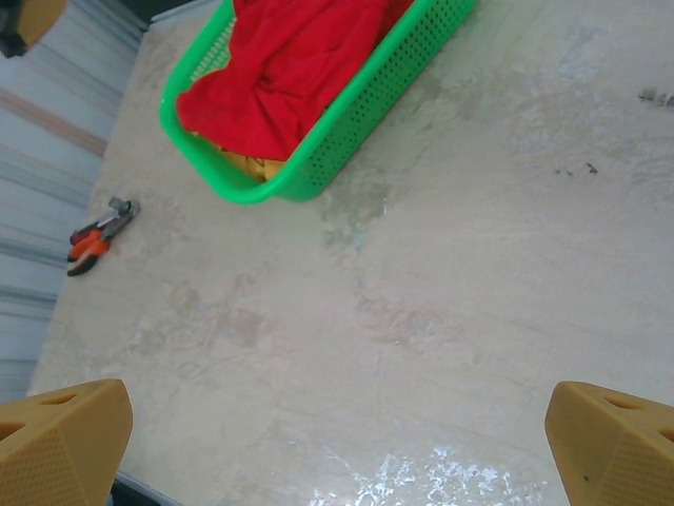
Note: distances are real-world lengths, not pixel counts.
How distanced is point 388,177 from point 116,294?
0.436 metres

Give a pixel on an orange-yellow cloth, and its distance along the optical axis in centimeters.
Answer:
(249, 164), 44.5 centimeters

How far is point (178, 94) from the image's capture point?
0.508 meters

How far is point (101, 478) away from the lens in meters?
0.085

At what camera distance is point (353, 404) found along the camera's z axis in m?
0.383

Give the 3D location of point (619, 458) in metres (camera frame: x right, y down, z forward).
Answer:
(0.050, 0.036, 0.071)

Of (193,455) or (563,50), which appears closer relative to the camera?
(563,50)

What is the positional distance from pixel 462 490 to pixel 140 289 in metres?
0.474

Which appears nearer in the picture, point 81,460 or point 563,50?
point 81,460

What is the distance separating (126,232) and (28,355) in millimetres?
299

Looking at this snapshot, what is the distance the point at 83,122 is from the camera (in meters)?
0.761

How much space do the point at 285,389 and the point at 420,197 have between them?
23.6 centimetres

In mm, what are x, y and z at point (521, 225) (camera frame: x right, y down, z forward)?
(161, -22, 354)

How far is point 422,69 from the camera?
437 millimetres

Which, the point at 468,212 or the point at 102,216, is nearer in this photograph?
the point at 468,212

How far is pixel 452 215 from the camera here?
15.23 inches

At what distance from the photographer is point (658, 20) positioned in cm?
34.5

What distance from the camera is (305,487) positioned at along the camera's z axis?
0.383 m
